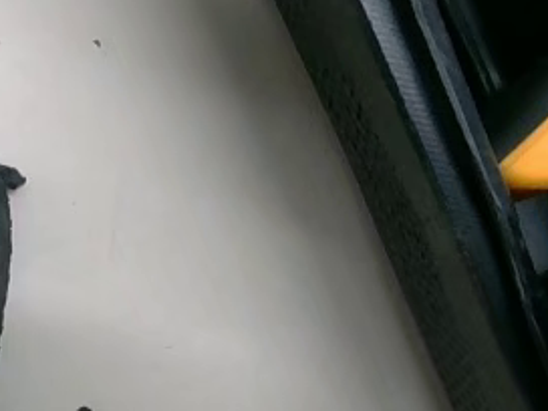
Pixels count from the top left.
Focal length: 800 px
<question>Does the point at column 544, row 347 sit beyond the 7 cm mark from the camera? True or false?</question>
<answer>True</answer>
<question>The point at column 540, row 200 is how far from the camera? Roughly is fine.</question>
<answer>Around 10 cm</answer>
<question>distance camera the point at column 297, row 57
Roughly is fine.</question>
<answer>Around 11 cm</answer>
